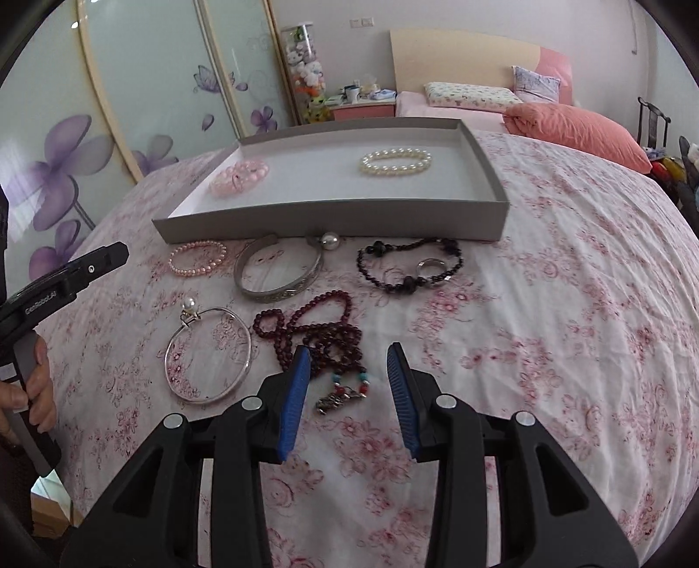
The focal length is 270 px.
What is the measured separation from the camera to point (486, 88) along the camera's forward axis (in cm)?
134.4

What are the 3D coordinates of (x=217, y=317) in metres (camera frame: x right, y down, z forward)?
(-0.092, 0.024, 0.172)

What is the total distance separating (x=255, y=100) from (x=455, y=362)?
6.390 feet

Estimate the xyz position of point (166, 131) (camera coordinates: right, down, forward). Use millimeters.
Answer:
(-821, -687, 862)

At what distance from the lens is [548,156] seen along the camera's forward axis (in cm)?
26.9

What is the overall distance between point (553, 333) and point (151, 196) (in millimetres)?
576

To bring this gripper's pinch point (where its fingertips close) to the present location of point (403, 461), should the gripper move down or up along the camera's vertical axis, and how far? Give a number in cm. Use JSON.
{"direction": "down", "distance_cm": 4.4}

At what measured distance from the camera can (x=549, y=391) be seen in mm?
104

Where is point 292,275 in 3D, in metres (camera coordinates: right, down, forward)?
(-0.039, -0.006, 0.186)

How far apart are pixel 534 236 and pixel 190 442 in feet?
0.796

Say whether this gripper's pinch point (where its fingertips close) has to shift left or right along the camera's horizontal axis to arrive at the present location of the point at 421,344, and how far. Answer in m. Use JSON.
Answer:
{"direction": "right", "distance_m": 0.038}

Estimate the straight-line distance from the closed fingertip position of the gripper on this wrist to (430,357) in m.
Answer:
0.041

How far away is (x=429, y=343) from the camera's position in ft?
0.452

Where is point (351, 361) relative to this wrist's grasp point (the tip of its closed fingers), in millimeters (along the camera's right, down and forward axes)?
(0, 4, 8)

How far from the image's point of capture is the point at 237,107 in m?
1.245

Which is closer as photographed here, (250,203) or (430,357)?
(430,357)

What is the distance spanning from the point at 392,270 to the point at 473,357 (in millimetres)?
76

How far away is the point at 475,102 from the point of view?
125.6 centimetres

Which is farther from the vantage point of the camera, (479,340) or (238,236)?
(238,236)

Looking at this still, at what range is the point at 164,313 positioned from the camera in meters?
0.183

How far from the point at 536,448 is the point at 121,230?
20.50 inches

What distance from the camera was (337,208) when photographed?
17.9 centimetres

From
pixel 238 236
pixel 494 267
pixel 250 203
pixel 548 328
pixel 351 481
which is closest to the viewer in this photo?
pixel 351 481

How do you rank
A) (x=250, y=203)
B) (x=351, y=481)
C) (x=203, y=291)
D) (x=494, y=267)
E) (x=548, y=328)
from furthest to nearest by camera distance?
1. (x=250, y=203)
2. (x=203, y=291)
3. (x=494, y=267)
4. (x=548, y=328)
5. (x=351, y=481)

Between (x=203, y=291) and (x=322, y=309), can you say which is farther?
(x=203, y=291)

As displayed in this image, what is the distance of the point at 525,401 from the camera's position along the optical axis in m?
0.105

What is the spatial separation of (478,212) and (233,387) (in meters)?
0.186
